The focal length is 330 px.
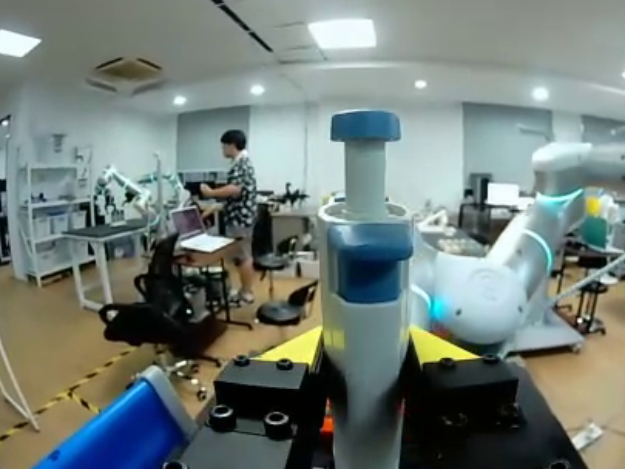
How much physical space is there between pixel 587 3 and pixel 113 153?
619.2 cm

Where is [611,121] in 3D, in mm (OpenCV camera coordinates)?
(5565, -2057, 3948)

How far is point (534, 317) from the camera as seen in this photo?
2.022 m

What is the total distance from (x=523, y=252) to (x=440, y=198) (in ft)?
16.133

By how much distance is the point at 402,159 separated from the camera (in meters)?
5.017

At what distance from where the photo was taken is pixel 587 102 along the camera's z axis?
342.1cm

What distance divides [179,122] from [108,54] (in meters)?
3.183

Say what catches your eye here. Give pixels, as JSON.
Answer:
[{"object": "white-and-blue plastic pipette", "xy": [366, 414]}]

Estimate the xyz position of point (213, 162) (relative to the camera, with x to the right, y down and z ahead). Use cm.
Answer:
(-184.9, -127.8, 576.4)

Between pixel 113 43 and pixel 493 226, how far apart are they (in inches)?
219.79

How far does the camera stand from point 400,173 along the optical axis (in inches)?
198.88

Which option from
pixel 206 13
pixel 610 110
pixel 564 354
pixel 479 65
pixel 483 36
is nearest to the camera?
pixel 564 354

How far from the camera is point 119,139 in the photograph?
4603 millimetres

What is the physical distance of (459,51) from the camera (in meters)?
2.902

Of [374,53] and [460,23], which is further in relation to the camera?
[374,53]

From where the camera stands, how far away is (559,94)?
342.4cm

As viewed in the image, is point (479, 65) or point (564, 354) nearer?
point (564, 354)

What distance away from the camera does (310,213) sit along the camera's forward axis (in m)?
4.196
